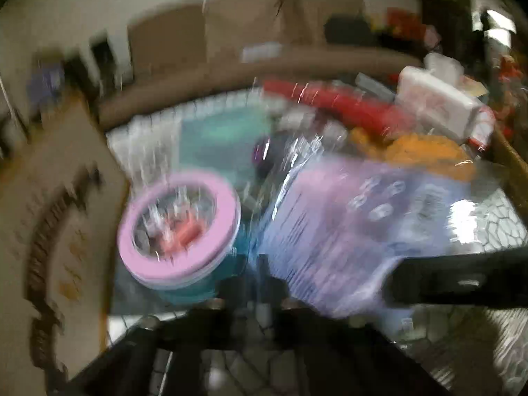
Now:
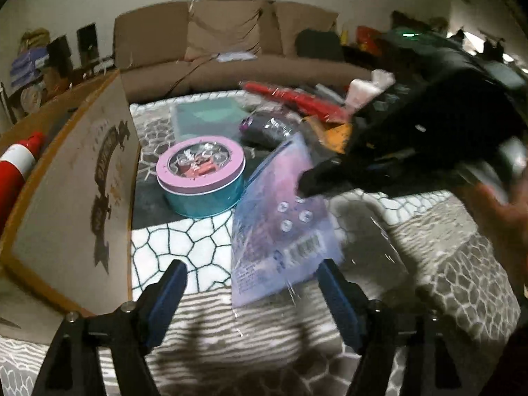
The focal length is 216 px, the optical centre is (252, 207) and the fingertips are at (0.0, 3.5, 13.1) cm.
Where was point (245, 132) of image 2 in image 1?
[259, 163]
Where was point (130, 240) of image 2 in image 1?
[107, 332]
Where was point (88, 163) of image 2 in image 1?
[7, 279]
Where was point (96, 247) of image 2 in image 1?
[45, 380]
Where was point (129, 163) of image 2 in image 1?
[101, 225]
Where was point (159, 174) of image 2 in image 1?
[122, 253]
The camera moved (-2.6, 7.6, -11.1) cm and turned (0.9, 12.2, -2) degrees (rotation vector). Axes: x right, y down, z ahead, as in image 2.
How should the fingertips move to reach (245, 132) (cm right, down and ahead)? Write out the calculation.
Match in image 1: (259, 163)
Lens distortion: too large to triangulate
Depth by eye: about 32.8 cm
Right of the camera: about -1.2 cm
Down from the camera: about -11.8 cm
From the fingertips = (right, down, depth) - fingertips = (-1.2, -11.8, 32.8) - (0.0, 3.5, 13.1) = (-1.2, -15.3, 19.7) cm
Would the fingertips close on that exact spot? no
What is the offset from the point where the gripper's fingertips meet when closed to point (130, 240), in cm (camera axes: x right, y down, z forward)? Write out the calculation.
Match in image 1: (107, 332)
Lens distortion: too large to triangulate
Depth by eye: about 21.6 cm
Right of the camera: about -13.9 cm
Down from the camera: about 3.8 cm
From the fingertips = (right, down, depth) - fingertips = (-13.9, 3.8, 21.6) - (0.0, 3.5, 13.1) = (-13.9, 0.3, 8.5) cm
Would the fingertips close on that exact spot? no
